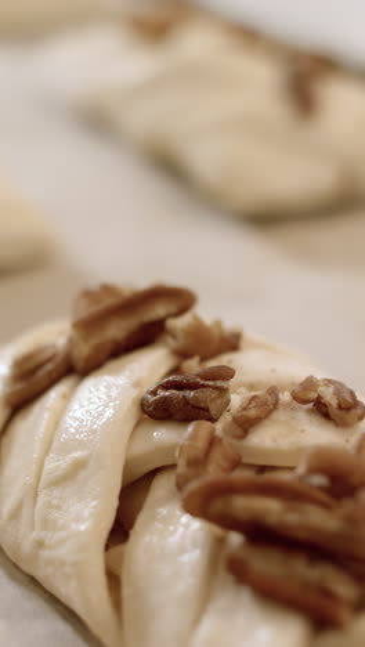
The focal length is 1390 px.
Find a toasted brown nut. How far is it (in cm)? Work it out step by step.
Pixel: (252, 488)
Endpoints: (184, 492), (331, 497)
Size in pixels = √((331 − 184)² + (497 − 492)²) = 147 px
Actual size ≈ 2.4 cm
Distance from the camera = focal length × actual size ÷ size in pixels = 1390 × 2.4 ÷ 147 = 22.7 cm
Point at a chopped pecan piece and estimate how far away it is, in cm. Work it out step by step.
Pixel: (297, 581)
Endpoints: (228, 555), (357, 604)
Size in pixels = √((357 − 228)² + (604 − 555)²) = 138 px
Actual size ≈ 2.2 cm
Distance from the camera = focal length × actual size ÷ size in pixels = 1390 × 2.2 ÷ 138 = 22.2 cm
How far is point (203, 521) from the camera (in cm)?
23.8
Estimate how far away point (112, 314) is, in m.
0.296
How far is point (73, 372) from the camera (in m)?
0.293
